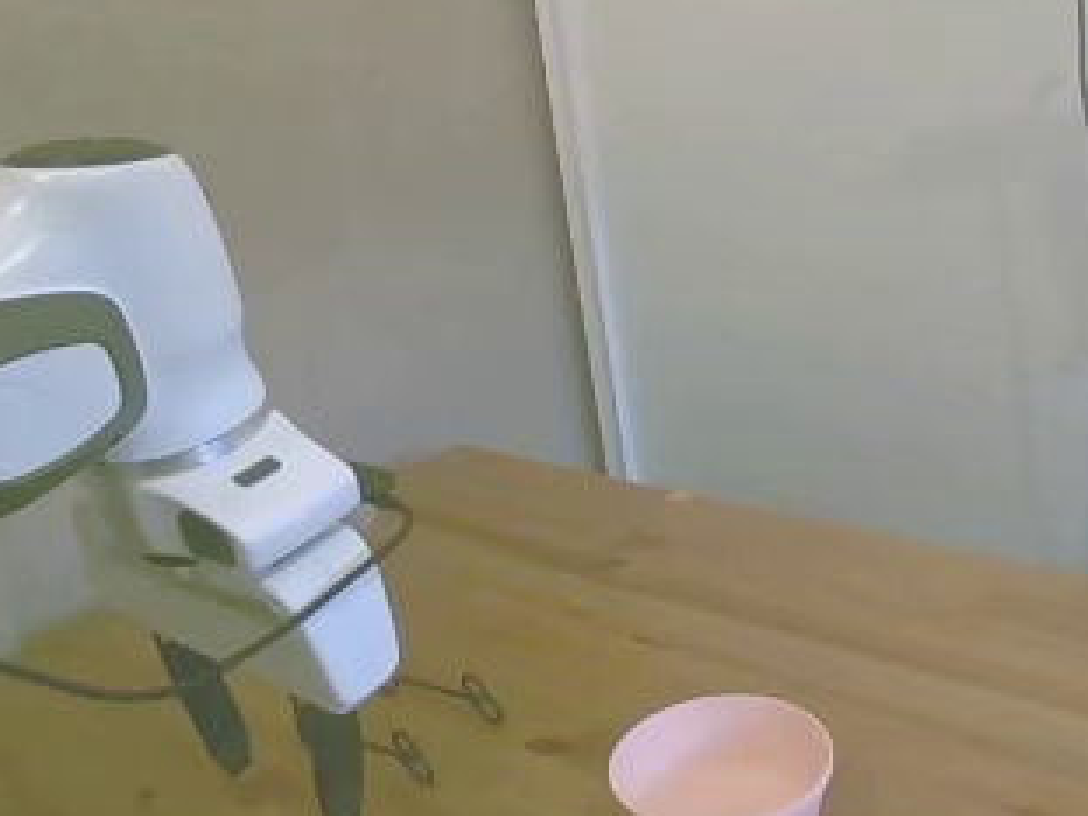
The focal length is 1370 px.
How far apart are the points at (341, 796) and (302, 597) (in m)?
0.14
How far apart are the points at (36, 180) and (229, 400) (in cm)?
12.3
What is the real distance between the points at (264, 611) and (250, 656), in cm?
3.4
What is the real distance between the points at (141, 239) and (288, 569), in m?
0.15
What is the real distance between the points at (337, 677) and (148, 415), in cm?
13.9
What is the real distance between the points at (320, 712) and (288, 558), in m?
0.09
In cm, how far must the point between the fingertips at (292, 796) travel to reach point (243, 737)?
4.5
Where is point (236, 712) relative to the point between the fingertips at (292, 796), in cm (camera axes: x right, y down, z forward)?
-3.4, -3.9, 1.6
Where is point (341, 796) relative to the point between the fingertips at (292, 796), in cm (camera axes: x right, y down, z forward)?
3.5, -1.5, -4.1
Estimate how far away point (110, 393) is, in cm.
54.5
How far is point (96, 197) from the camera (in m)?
0.55
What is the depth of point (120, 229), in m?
0.56
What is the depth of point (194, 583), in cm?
65.0
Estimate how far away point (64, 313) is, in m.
0.53
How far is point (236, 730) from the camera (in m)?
0.73
